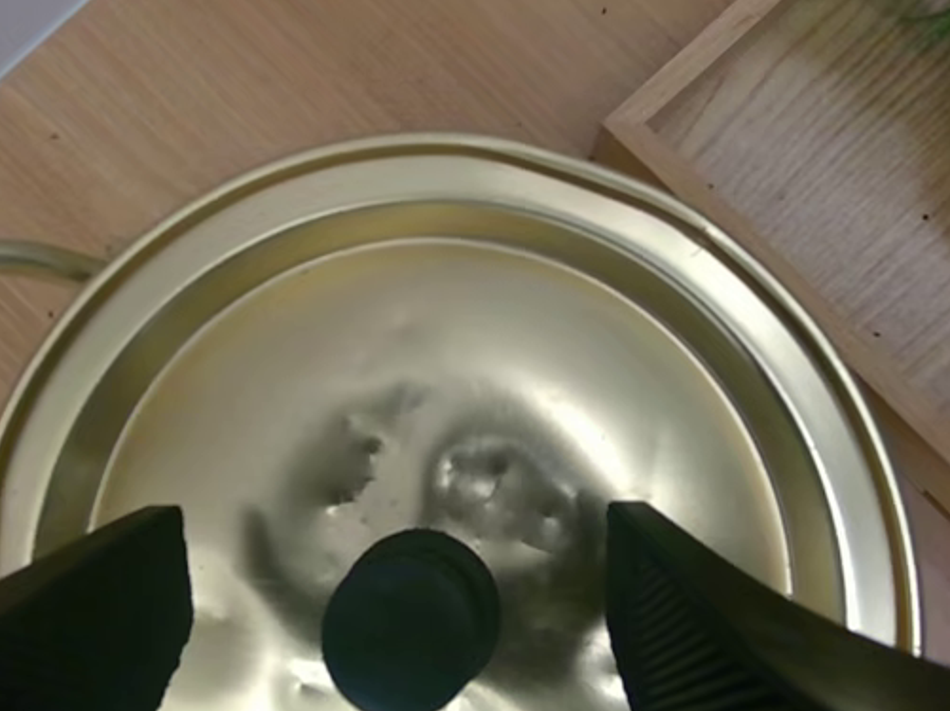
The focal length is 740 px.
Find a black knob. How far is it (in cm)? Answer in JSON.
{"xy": [408, 622], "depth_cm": 10.6}
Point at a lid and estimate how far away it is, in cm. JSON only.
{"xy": [480, 374], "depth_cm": 13.8}
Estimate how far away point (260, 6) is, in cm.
22.9
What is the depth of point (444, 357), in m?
0.139
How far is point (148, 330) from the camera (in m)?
0.140
